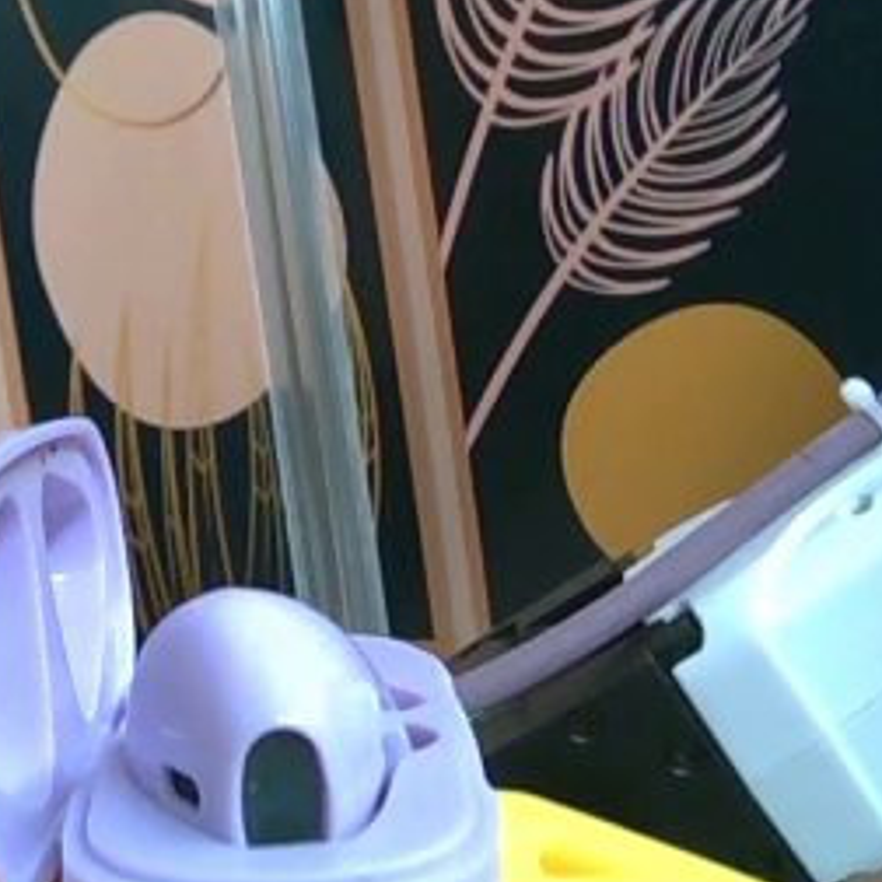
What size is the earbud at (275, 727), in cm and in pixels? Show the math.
True span ≈ 1.4 cm
Edges: (138, 659), (385, 783)
Apparent span = √((385 - 138)² + (783 - 659)²) = 276 px
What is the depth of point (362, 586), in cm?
91.4
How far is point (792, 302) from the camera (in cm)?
73.9
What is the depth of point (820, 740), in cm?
22.5
